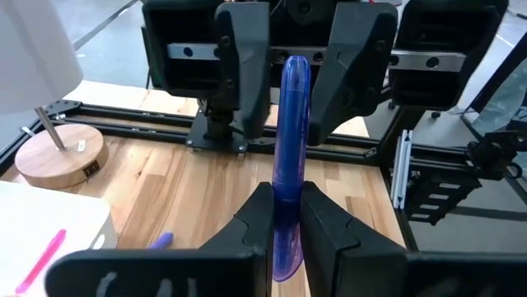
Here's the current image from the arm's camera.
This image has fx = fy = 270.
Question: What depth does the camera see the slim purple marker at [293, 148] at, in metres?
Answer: 0.095 metres from the camera.

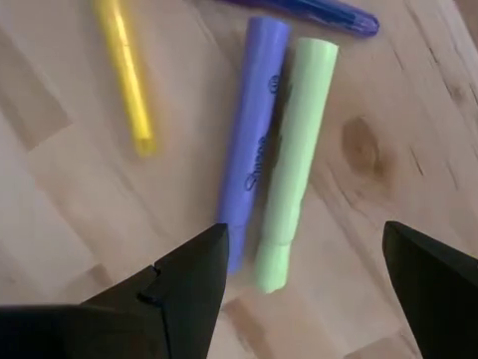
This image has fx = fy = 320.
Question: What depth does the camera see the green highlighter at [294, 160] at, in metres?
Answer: 0.145 metres from the camera.

